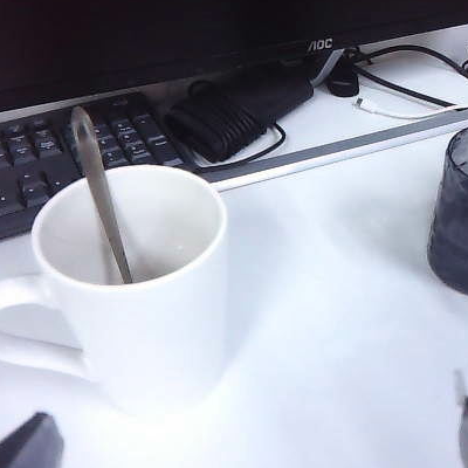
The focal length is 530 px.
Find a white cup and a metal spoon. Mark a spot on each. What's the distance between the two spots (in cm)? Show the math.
White cup: pixel (149, 334), depth ≈ 23.8 cm
Metal spoon: pixel (83, 132), depth ≈ 24.6 cm
Offset in the image plane ≈ 9.7 cm
Depth offset = 24.6 - 23.8 = 0.8 cm
Distance = sqrt(offset in the image plane^2 + depth offset^2) = sqrt(9.7^2 + 0.8^2) = 9.7 cm
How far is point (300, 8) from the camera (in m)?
0.43
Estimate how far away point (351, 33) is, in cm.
47.1
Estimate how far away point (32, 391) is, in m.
0.31
